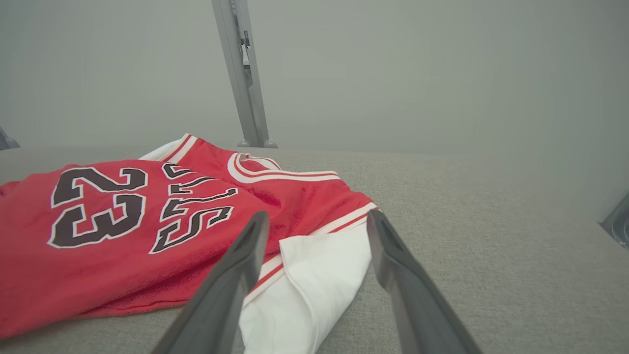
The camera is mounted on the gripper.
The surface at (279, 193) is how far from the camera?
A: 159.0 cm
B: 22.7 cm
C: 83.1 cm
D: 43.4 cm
B
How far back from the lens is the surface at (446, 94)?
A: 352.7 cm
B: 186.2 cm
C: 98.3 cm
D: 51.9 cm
D
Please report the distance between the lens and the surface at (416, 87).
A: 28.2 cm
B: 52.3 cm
B
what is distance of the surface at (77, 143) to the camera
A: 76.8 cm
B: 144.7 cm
A
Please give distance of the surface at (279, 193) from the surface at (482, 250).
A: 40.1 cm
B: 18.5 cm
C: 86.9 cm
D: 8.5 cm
B
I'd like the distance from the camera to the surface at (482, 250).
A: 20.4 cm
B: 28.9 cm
A
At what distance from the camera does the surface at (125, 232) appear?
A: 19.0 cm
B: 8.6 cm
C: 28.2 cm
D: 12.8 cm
A
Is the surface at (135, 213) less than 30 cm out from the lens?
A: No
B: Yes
B
